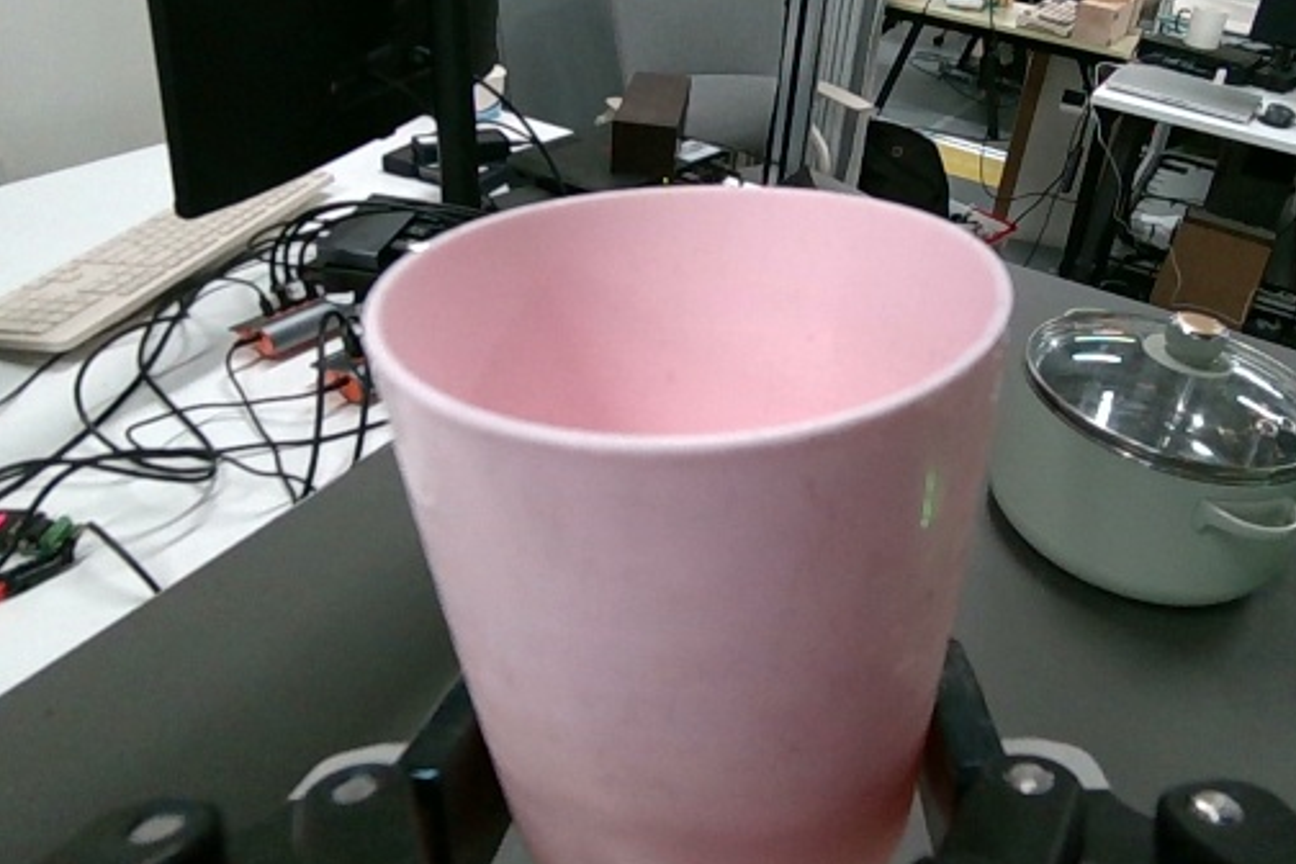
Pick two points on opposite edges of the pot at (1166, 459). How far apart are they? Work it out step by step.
Actual size ≈ 21.7 cm
Edge pixels: (1090, 581), (1219, 324)
Size in the image = √((1219 - 1090)² + (581 - 324)²) = 288 px
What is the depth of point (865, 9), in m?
2.357
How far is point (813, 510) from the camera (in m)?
0.087
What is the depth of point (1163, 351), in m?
0.766
